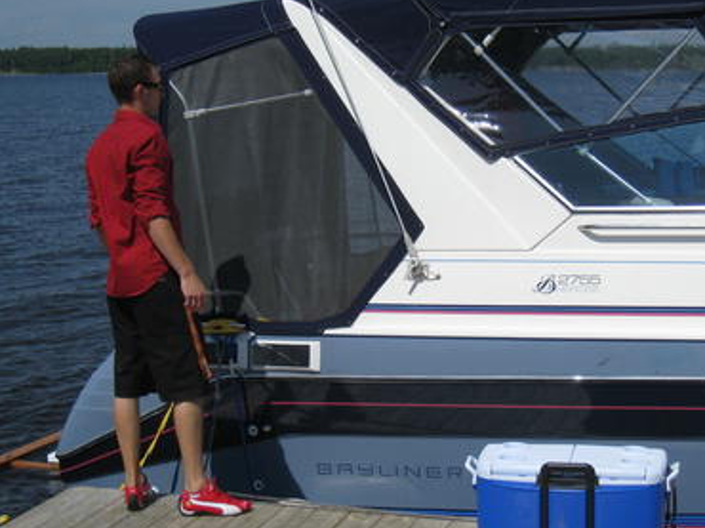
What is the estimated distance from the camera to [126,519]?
540 centimetres

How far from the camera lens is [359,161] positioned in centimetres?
599

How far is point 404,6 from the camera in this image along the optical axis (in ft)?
19.9

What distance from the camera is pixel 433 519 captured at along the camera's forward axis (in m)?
5.20

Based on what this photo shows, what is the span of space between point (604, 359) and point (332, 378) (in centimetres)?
119

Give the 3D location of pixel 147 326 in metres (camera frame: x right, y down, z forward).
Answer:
(-0.82, 0.25, 5.34)

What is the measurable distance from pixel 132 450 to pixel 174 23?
2.18m

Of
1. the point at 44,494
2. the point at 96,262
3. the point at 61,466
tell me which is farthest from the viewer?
the point at 96,262

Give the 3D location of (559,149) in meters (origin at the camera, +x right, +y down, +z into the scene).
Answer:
(0.90, -0.50, 5.74)

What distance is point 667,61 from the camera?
5.67 m

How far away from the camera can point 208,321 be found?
605 centimetres

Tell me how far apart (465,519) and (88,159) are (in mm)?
2097

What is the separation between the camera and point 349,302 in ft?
19.4

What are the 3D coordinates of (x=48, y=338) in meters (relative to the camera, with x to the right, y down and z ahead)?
(-3.20, 0.78, 14.11)

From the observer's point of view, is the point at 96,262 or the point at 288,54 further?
the point at 96,262

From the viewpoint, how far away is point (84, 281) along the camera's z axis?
1695 centimetres

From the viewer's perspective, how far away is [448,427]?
5.73 metres

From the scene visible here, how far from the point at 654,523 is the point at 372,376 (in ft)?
5.64

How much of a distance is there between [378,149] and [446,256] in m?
0.59

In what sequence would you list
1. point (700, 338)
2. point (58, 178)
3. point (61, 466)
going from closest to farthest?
1. point (700, 338)
2. point (61, 466)
3. point (58, 178)

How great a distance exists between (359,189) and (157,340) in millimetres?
1224

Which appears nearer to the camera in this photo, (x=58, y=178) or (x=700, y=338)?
(x=700, y=338)

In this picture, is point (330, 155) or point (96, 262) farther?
point (96, 262)
